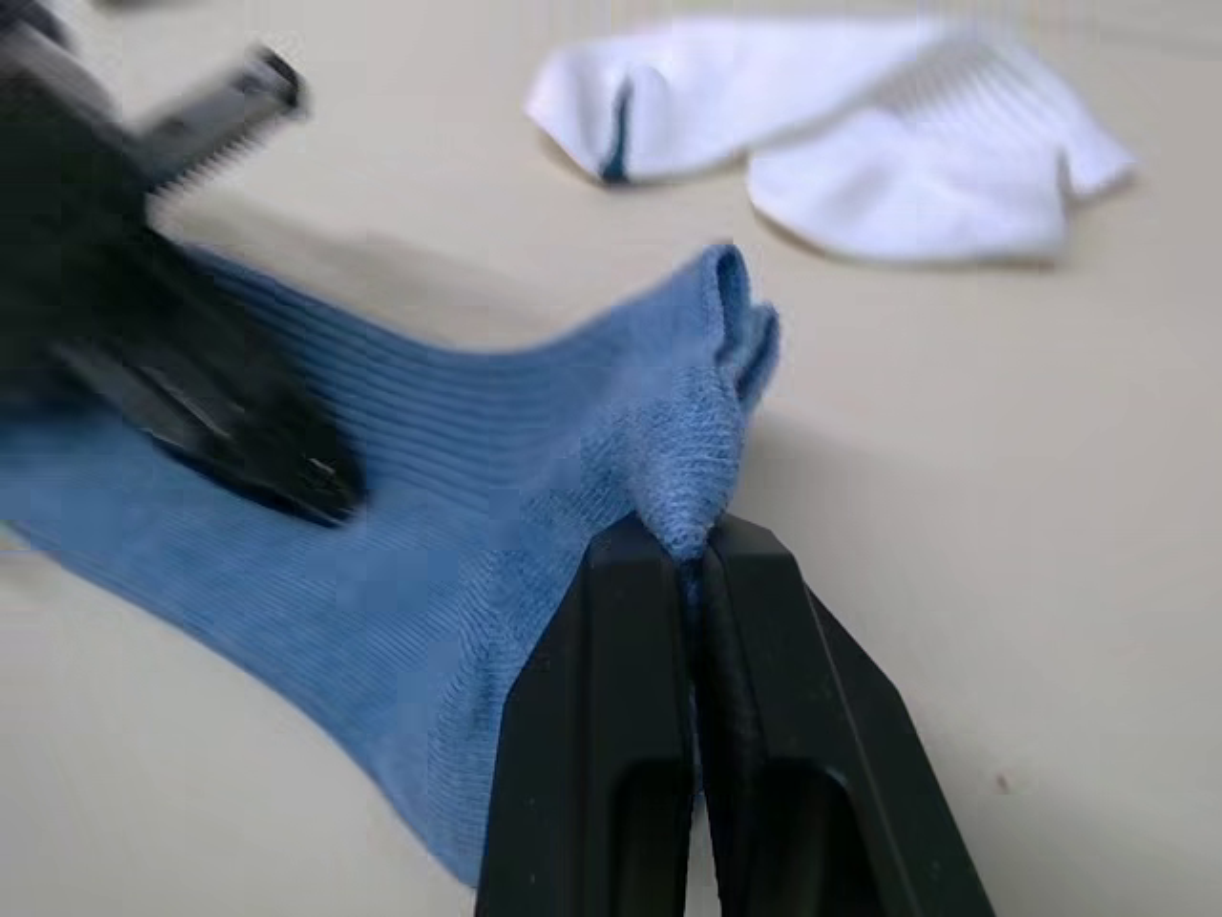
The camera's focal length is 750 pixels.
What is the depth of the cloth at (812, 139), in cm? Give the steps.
Physical size ≈ 16.2 cm
Opposite edges: (554, 139), (1112, 139)
Size in the image = 1112 − 554 = 558 px
Distance from the camera = focal length × physical size / size in the image = 750 × 16.2 / 558 = 21.8 cm
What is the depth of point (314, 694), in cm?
12.9
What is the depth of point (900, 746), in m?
0.06
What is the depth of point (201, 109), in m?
0.15
